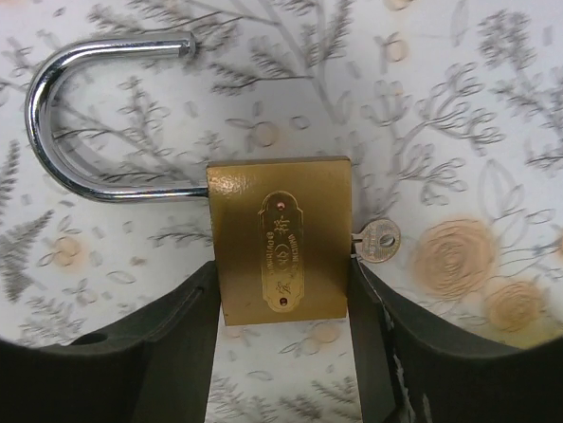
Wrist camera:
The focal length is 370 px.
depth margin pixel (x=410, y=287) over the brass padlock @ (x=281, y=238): 2.5 centimetres
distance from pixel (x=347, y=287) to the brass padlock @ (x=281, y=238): 3.3 centimetres
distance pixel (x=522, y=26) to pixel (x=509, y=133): 3.7 centimetres
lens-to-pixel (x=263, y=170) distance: 13.2 centimetres
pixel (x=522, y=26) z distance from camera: 12.8 centimetres
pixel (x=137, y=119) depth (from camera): 13.7 centimetres
